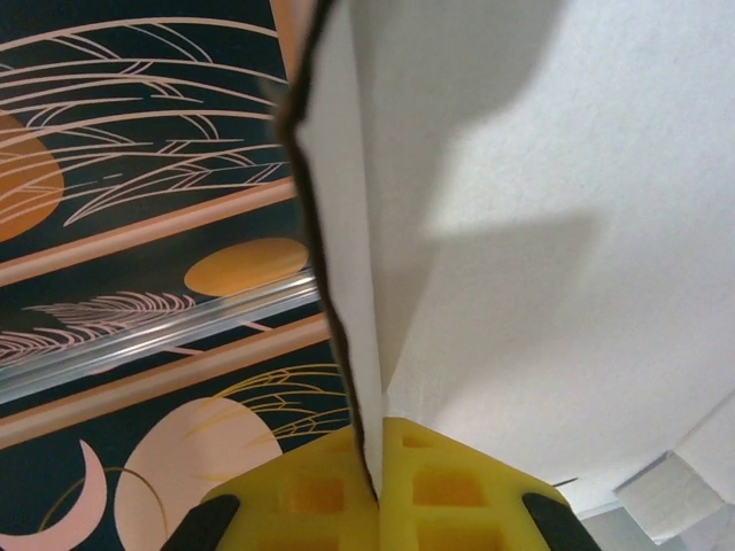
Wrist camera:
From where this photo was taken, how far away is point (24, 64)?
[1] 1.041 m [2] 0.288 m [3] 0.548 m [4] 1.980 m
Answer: 2
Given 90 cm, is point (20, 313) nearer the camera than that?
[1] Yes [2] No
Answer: 1
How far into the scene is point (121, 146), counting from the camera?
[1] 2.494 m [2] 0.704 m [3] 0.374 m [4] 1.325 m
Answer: 3
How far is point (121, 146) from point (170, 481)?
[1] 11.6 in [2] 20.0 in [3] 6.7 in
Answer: 2
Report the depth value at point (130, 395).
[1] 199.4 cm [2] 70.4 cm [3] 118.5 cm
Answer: 2
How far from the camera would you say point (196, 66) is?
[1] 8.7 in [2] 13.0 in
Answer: 2
